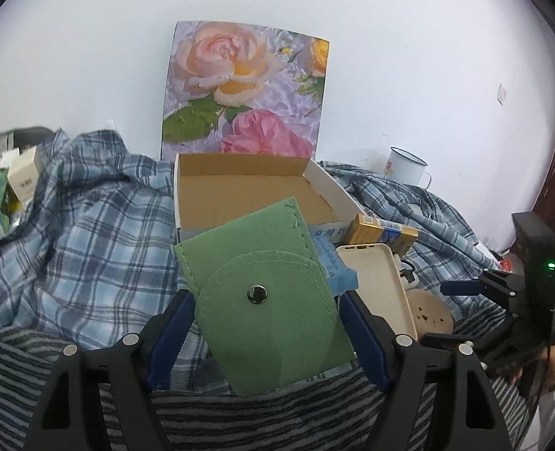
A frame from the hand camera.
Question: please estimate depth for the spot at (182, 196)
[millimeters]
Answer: 310mm from the camera.

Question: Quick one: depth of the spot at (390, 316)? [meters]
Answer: Maybe 0.195m.

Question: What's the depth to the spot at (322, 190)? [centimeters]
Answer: Roughly 39.3cm from the viewpoint.

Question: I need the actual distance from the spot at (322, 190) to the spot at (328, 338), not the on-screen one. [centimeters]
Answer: Best guess: 31.5cm.

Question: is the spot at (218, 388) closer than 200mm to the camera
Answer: Yes.

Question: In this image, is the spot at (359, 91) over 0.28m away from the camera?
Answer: Yes.

